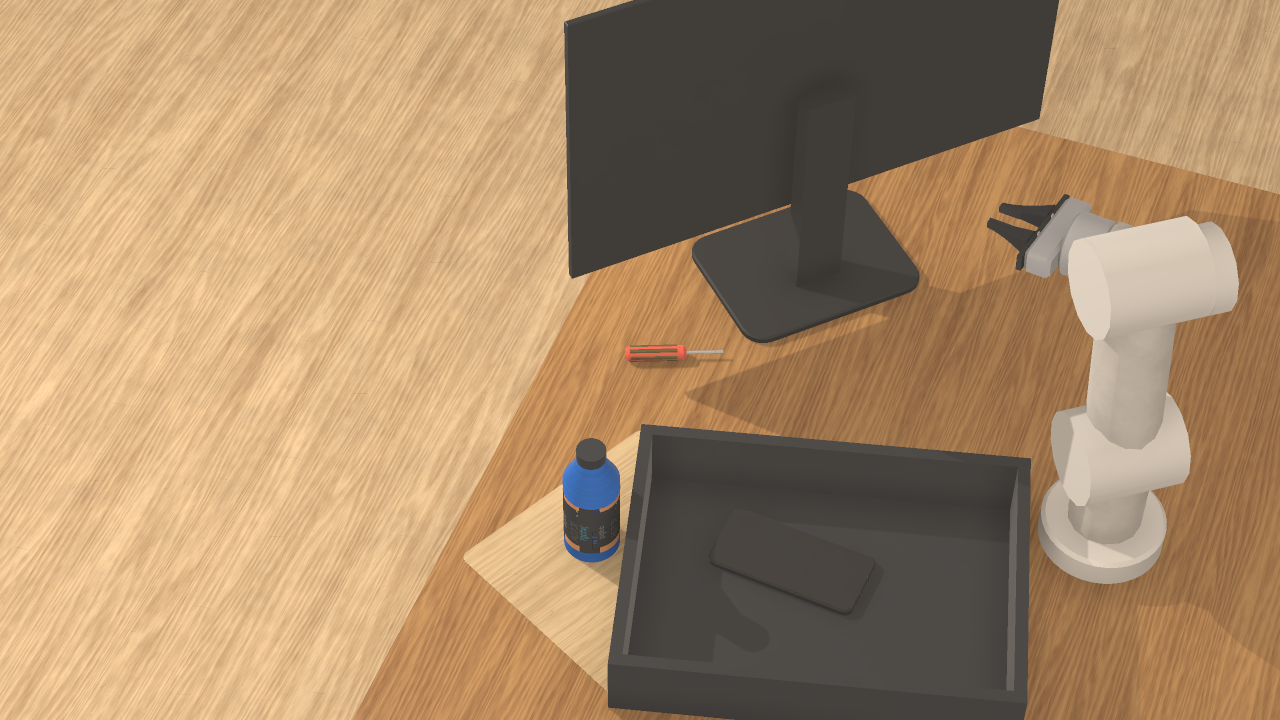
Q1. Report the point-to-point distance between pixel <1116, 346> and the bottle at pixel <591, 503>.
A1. 1.8 ft.

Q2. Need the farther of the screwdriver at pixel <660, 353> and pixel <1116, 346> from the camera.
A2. The screwdriver at pixel <660, 353>.

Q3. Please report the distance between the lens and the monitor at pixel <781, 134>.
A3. 9.1 ft.

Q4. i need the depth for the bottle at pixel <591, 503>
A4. 8.6 ft.

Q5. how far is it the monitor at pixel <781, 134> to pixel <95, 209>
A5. 5.5 ft.

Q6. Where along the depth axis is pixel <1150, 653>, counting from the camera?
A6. 8.6 ft.

